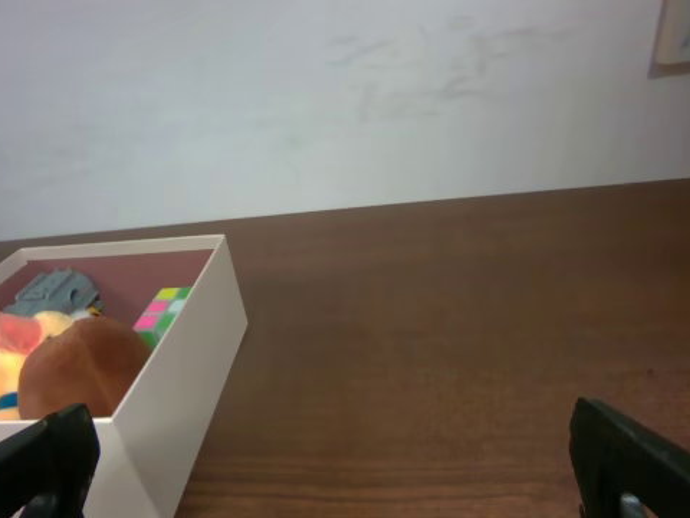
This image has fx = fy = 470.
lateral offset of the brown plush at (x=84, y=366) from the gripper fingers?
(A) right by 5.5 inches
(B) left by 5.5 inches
B
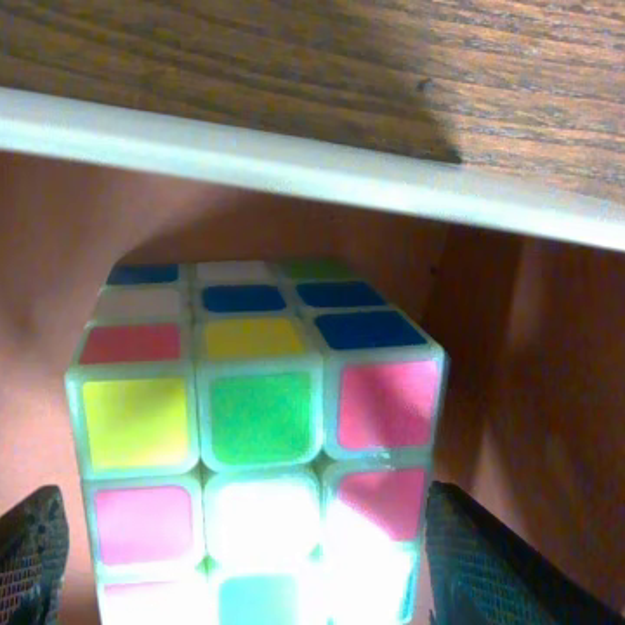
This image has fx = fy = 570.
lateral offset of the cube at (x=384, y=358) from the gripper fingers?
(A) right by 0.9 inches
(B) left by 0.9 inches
A
